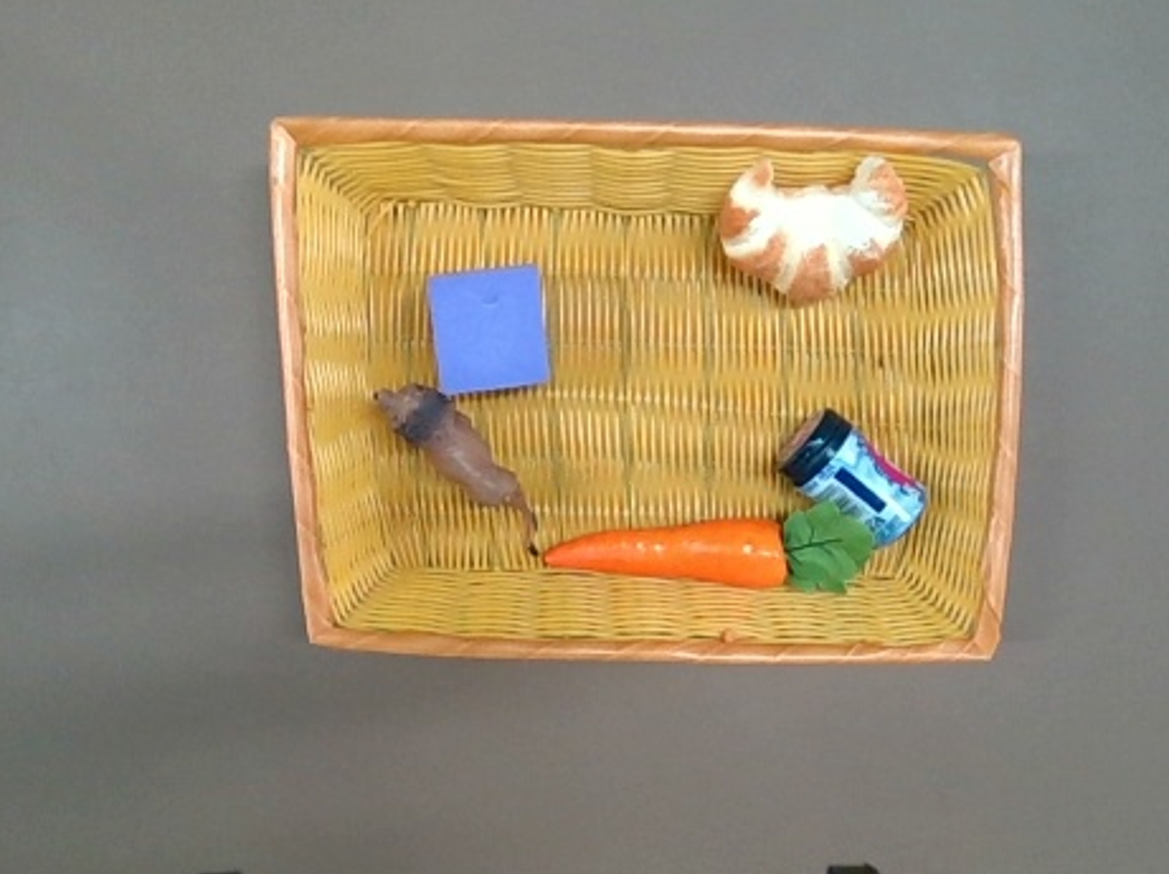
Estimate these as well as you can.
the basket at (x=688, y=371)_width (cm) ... 39.4
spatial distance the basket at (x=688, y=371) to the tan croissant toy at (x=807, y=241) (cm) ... 10.5
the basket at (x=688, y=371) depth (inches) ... 23.1
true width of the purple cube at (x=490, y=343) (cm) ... 5.8
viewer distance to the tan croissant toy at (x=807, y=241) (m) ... 0.520
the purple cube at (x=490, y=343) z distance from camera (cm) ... 52.3
